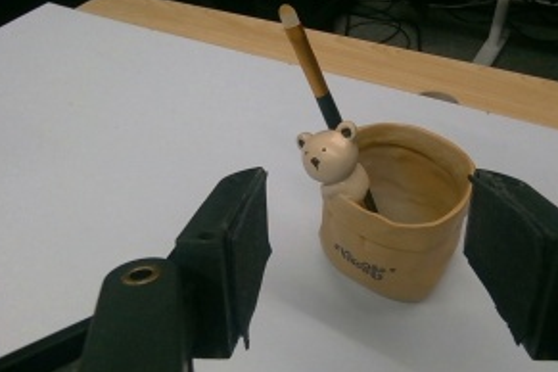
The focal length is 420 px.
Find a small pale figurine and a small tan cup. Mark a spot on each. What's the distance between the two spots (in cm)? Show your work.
Small pale figurine: pixel (328, 148), depth ≈ 19.3 cm
Small tan cup: pixel (390, 246), depth ≈ 20.4 cm
Difference in the image plane ≈ 5.5 cm
Depth difference = 20.4 − 19.3 = 1.1 cm
Distance = √(difference in the image plane² + depth difference²) = √(5.5² + 1.1²) = 5.6 cm
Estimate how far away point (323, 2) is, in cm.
181.5
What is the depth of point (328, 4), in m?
1.830
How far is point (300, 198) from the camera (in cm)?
31.0
